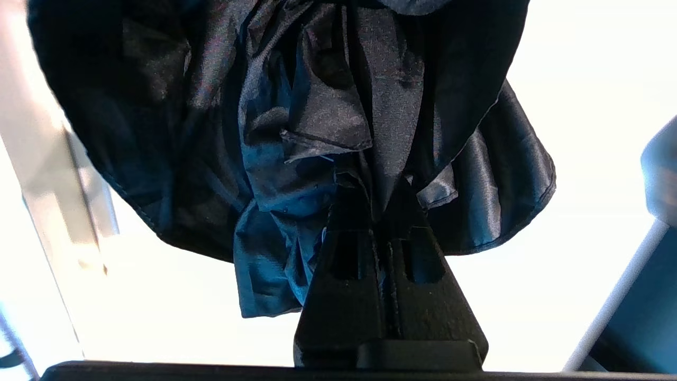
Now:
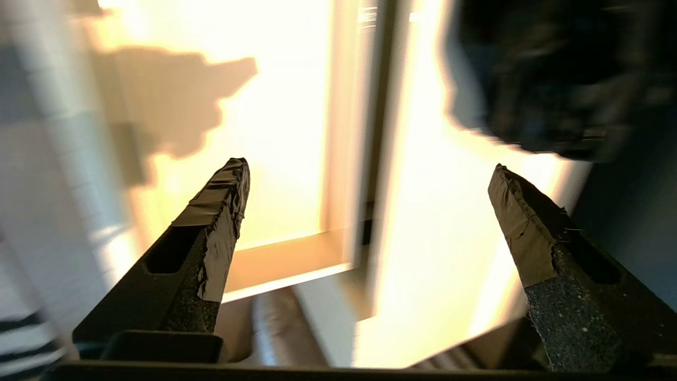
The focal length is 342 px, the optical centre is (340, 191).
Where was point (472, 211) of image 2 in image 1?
[539, 302]
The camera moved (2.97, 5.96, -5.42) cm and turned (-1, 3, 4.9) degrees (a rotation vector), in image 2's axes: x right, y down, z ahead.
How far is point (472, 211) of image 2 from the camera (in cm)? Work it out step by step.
In image 1: (539, 302)
Lens distortion: small
Corrected for the turn = (539, 302) rotated by (1, -3, -4.9) degrees = (523, 276)
Disparity in y = 276 - 211 = 65 px
Pixels from centre = 276 - 191 = 85 px
Depth = (focal length * move down - pixels from centre * move ahead) / disparity = (342 * 5.96 - 85 * (-5.42)) / 65 = (2038.32 - (-460.7)) / 65 = 2499.02 / 65 = 38.4 cm
